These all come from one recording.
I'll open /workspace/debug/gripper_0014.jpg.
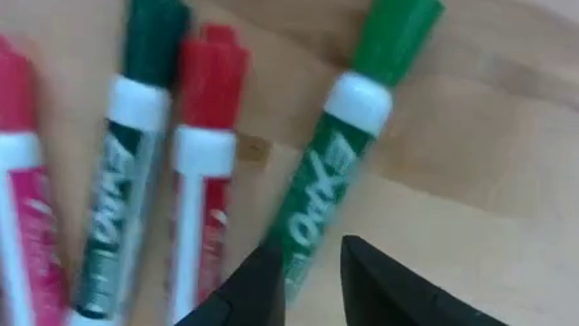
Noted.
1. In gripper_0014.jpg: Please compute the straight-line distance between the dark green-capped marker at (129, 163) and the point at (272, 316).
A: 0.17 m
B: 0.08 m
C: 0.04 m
B
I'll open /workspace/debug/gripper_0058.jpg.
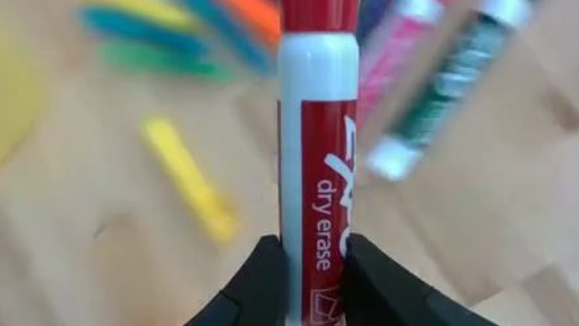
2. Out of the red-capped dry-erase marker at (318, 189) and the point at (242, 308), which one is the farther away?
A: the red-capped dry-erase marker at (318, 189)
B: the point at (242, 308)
A
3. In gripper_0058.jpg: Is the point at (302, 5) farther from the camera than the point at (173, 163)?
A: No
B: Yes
A
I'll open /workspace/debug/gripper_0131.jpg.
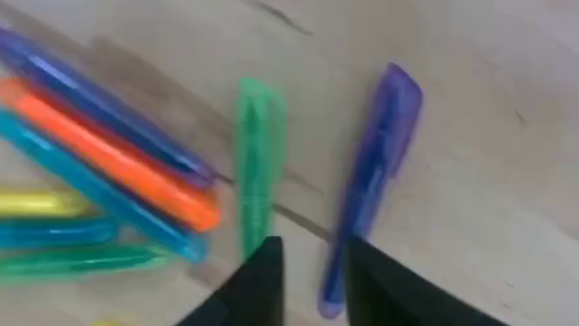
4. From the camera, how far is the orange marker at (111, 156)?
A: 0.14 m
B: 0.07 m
A
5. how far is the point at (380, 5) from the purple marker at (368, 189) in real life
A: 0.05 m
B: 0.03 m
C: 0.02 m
A
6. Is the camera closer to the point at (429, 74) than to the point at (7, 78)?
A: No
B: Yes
B
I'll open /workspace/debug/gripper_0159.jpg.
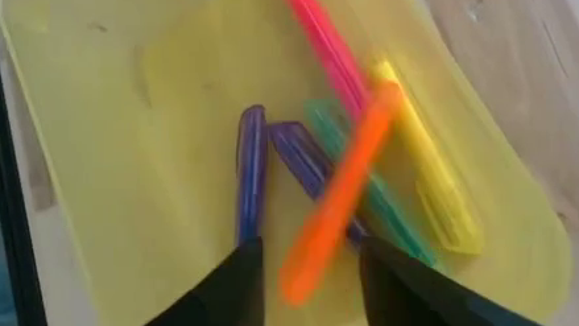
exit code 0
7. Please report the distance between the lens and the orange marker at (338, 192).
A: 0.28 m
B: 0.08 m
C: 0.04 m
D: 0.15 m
D
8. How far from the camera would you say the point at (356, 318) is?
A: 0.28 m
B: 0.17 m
B
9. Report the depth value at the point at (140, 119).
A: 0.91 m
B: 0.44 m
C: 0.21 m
C
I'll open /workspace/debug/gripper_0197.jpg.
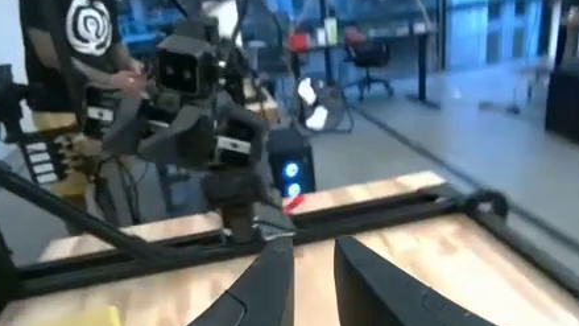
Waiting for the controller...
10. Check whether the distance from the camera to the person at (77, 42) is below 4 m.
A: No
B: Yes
B
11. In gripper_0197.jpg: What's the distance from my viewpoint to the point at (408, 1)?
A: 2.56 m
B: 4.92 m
B
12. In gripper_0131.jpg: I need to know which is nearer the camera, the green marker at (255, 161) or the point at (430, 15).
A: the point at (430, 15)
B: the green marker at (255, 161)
A
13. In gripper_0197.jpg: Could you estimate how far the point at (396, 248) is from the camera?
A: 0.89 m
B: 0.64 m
B
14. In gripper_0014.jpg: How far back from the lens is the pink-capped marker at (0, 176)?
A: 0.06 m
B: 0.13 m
B
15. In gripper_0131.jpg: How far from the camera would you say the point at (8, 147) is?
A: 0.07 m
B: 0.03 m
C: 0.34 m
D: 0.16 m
D
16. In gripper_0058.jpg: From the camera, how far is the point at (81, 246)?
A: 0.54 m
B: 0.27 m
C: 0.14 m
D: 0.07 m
B
